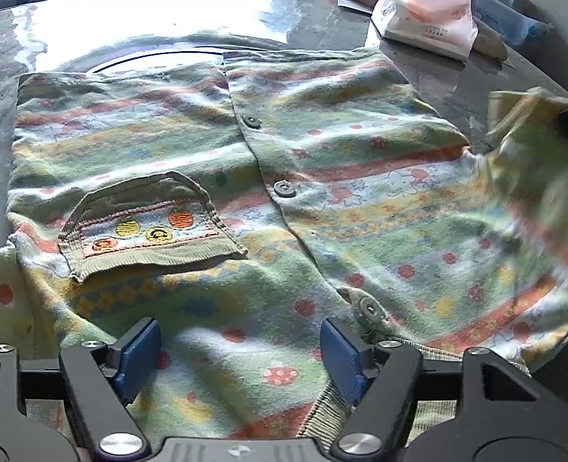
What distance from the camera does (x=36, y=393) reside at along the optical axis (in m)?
0.079

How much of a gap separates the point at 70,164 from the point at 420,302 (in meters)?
0.215

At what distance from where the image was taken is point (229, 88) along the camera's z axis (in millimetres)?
303

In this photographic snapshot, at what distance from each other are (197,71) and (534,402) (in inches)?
12.59

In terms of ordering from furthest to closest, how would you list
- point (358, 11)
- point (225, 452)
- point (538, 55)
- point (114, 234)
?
point (538, 55) > point (358, 11) > point (114, 234) > point (225, 452)

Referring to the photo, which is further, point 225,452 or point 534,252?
point 534,252

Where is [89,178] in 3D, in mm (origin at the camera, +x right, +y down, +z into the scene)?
(-112, -31, 217)

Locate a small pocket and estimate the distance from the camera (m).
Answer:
(145, 231), 0.197 m

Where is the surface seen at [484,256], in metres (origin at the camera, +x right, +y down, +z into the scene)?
(0.121, 0.015, 0.226)

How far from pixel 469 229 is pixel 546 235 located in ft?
0.199

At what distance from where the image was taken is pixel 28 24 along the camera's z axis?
35.5 centimetres

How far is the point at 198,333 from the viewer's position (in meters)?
0.163

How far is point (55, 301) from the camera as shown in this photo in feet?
0.473

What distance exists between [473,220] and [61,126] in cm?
28.4

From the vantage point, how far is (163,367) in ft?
0.496

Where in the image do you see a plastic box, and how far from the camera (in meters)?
[508,11], 1.274 meters

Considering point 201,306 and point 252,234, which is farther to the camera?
point 252,234

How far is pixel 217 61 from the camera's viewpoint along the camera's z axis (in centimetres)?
34.0

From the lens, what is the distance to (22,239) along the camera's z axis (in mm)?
159
